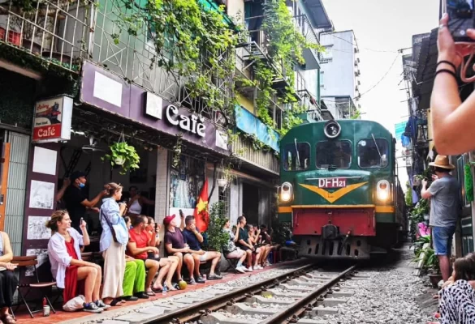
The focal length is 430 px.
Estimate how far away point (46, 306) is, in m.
5.54
